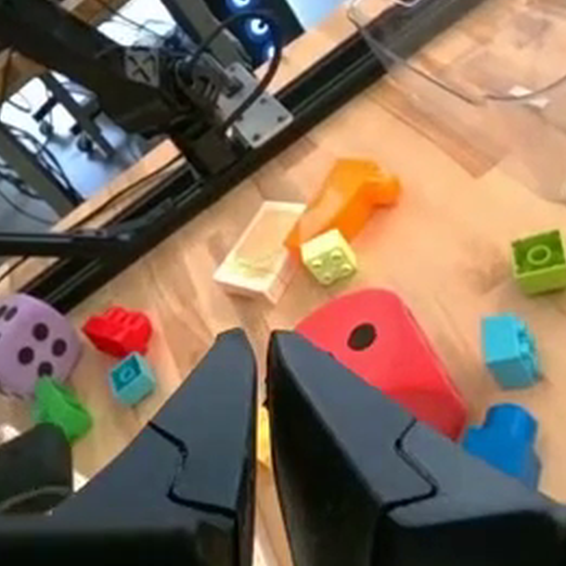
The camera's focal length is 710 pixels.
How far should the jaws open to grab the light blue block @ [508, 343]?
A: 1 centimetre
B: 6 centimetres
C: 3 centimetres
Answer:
C
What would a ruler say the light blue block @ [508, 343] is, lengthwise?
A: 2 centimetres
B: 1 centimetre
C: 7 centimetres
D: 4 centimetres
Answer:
D
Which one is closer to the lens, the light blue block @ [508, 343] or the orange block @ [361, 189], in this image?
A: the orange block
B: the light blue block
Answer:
B
